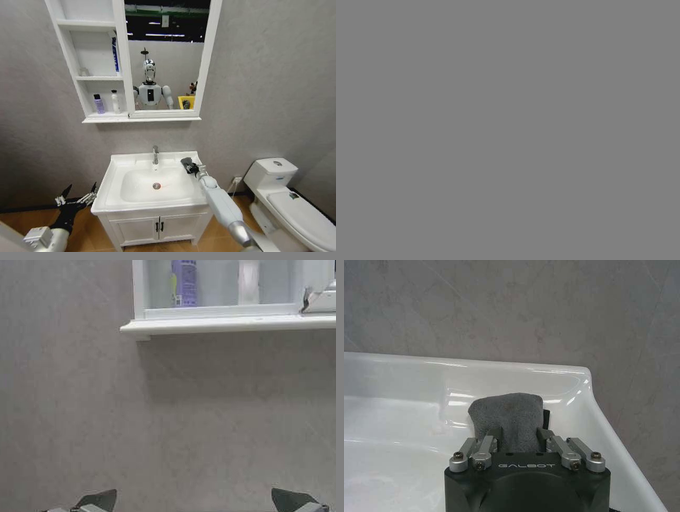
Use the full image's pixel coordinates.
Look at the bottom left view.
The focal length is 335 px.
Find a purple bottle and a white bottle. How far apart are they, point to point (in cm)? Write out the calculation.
Purple bottle: at (185, 275), depth ≈ 56.5 cm
White bottle: at (249, 262), depth ≈ 54.6 cm
Gap across the image ≈ 10.5 cm
Depth gap = 56.5 - 54.6 = 1.9 cm
Distance = √(gap across the image² + depth gap²) = √(10.5² + 1.9²) = 10.7 cm
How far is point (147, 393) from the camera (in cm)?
66.4
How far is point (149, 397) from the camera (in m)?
0.664
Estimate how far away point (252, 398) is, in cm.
64.8
